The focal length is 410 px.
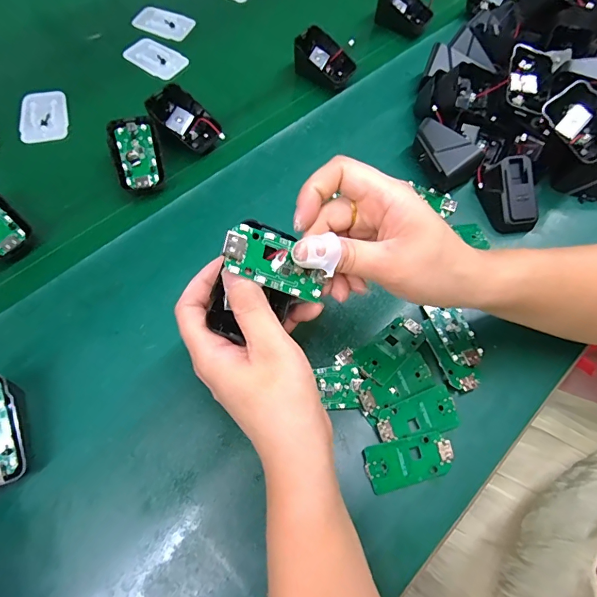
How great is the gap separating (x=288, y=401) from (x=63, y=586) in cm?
19.6

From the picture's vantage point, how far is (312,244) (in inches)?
8.95

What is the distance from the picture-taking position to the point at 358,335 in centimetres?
33.4

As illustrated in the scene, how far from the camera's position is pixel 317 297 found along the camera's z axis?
9.45 inches

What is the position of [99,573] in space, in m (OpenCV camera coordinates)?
(-0.125, 0.173, 0.258)

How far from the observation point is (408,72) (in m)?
0.481

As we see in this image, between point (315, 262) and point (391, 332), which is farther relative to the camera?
point (391, 332)

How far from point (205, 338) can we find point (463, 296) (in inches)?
5.81

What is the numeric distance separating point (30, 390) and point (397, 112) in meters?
0.445

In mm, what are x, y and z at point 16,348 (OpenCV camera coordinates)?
(-219, 39, 318)

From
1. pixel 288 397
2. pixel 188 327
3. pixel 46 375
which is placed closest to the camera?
pixel 288 397

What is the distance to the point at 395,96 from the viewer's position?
1.547ft

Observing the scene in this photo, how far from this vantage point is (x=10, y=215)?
0.347 metres

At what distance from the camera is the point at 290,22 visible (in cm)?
75.1

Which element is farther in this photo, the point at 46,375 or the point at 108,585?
the point at 46,375

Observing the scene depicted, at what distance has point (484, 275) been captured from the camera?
23.5cm

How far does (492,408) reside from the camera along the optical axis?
324mm

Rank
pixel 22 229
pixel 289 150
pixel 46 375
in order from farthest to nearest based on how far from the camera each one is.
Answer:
1. pixel 289 150
2. pixel 22 229
3. pixel 46 375

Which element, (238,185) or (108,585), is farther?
(238,185)

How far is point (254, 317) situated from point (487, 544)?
23.8 cm

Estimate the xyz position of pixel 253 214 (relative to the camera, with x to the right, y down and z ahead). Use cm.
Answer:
(-4.2, -8.0, 38.8)

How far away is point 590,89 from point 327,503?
1.391 feet

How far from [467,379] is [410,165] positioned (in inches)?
8.96
